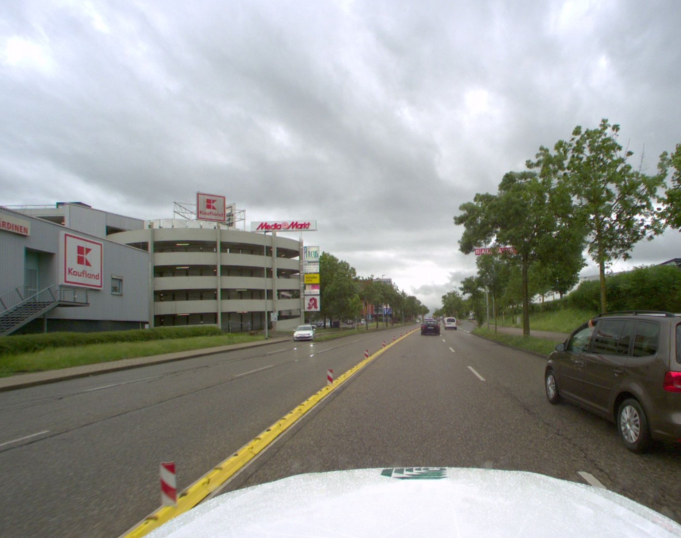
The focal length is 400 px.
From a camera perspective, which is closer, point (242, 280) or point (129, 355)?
point (129, 355)

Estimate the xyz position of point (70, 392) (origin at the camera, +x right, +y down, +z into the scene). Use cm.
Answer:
(-712, 338, 1193)

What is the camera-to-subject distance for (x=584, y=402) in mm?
4949

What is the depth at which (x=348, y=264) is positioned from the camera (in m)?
71.5

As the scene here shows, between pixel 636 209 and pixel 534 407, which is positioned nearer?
pixel 534 407

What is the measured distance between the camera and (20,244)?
31.4 meters

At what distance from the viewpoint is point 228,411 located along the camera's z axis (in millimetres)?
7210

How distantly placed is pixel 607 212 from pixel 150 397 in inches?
521

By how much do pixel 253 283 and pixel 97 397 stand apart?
44.0 metres

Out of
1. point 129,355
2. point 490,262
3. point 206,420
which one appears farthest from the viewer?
point 490,262

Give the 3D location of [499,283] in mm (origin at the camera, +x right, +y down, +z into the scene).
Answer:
(12466, 1020, 29519)

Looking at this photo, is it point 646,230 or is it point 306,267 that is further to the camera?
point 306,267

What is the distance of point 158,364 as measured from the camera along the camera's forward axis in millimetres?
19651

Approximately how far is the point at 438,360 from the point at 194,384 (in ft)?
26.0

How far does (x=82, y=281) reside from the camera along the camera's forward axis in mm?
35808

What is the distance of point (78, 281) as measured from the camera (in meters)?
35.4

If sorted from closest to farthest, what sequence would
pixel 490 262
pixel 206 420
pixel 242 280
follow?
pixel 206 420 → pixel 490 262 → pixel 242 280

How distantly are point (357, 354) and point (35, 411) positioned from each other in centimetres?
1141

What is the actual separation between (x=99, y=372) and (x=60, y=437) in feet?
37.6

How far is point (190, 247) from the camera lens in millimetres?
56216

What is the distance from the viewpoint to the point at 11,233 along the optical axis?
30849 millimetres

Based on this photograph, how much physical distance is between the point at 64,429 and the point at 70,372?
1105cm

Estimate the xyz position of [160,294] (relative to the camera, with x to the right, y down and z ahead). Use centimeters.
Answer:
(-2213, 352, 5560)
